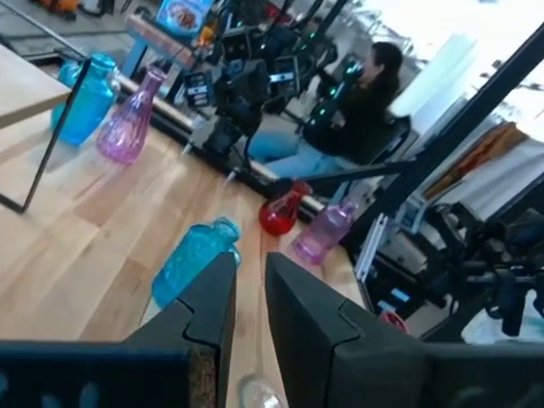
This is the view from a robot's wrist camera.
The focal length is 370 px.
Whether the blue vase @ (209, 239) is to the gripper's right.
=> No.
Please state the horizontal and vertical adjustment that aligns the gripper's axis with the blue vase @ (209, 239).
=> Left by 0.9in, then down by 4.1in.
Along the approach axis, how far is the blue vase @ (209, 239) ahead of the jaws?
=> 9.5in.
